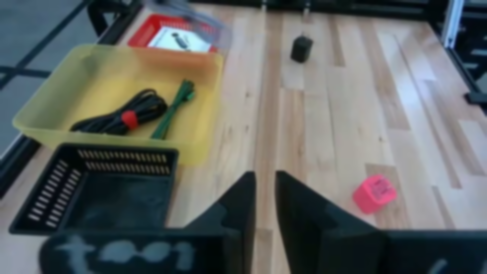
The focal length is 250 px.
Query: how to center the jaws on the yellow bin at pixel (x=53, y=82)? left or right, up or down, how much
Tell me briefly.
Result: Go 301 millimetres left and 10 millimetres up.
